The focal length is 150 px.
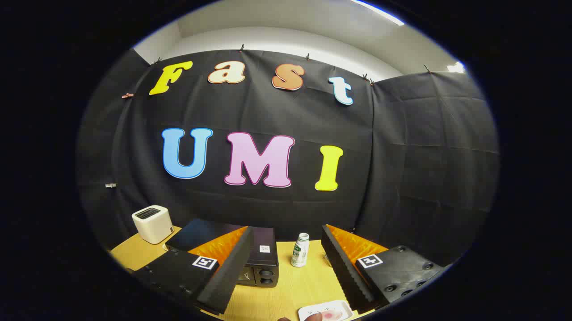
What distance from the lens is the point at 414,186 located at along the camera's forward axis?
65.0cm

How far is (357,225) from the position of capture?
0.948m

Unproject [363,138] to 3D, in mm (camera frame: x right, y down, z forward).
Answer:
(525, -226, 940)

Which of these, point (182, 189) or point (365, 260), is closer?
point (365, 260)

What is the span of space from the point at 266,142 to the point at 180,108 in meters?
0.607

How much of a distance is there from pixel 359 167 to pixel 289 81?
0.821 meters

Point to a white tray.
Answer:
[325, 310]

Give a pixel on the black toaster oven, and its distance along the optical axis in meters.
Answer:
[253,258], 0.298 meters

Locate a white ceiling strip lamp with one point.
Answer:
(377, 11)

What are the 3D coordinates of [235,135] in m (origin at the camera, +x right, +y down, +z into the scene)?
(-0.290, -0.188, 0.727)

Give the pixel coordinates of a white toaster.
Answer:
[153,224]

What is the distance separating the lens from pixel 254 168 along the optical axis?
2.483 feet

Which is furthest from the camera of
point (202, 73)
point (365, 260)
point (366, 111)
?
point (366, 111)

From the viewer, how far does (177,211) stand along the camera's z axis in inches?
25.00

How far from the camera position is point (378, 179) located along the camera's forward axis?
0.892m

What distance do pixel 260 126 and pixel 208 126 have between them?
29.4 centimetres

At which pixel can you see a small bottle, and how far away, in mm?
(300, 250), 437 mm

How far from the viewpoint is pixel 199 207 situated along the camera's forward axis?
2.222ft

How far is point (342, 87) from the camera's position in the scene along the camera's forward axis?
904mm

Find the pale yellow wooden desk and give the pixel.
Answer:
[286,289]

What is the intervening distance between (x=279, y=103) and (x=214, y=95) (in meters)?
0.398

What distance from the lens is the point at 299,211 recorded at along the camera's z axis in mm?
824

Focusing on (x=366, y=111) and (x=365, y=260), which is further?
(x=366, y=111)
